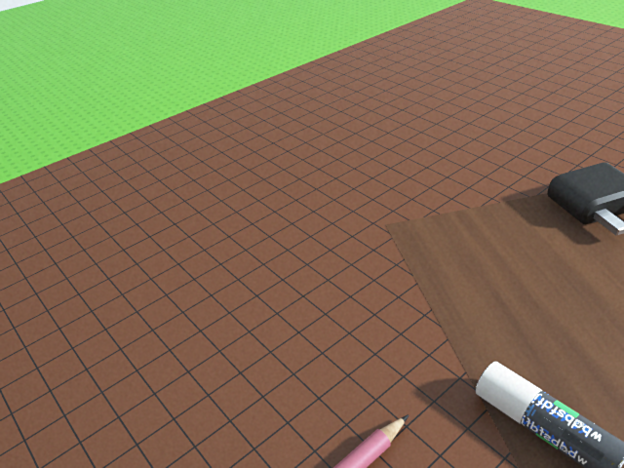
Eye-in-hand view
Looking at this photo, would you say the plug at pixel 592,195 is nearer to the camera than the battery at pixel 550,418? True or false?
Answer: false
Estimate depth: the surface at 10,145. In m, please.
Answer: ~2.210m
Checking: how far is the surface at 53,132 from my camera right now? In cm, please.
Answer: ~227.9cm
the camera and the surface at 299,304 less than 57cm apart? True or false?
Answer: true
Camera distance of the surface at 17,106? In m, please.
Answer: ~2.498m
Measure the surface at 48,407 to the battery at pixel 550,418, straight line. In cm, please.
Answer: ~18.8cm
